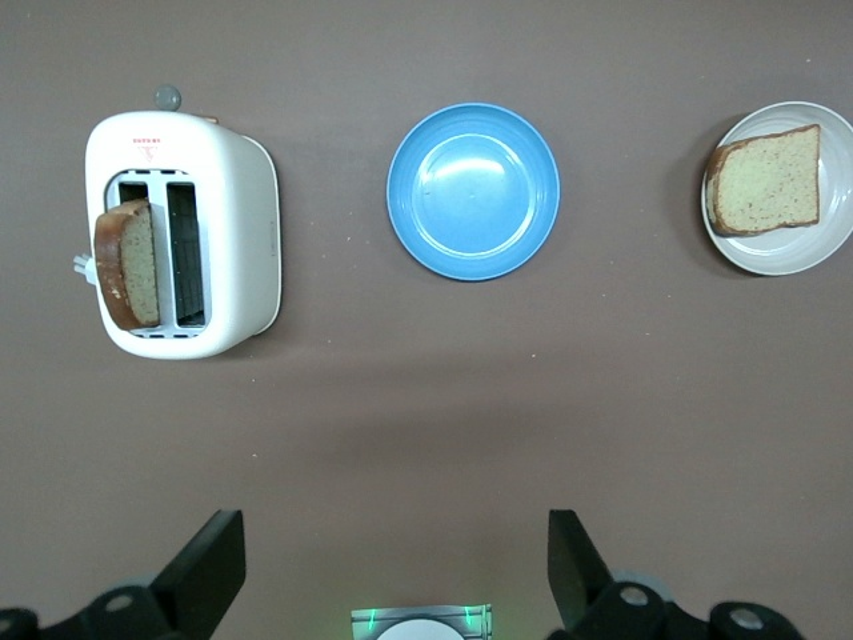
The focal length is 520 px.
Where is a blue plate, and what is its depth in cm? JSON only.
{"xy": [472, 176], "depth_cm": 60.5}
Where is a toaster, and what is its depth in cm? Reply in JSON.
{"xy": [205, 179], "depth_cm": 45.1}
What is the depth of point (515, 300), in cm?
64.1
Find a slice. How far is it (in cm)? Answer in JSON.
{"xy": [763, 179], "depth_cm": 58.9}
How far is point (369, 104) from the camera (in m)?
0.594
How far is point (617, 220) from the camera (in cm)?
62.7
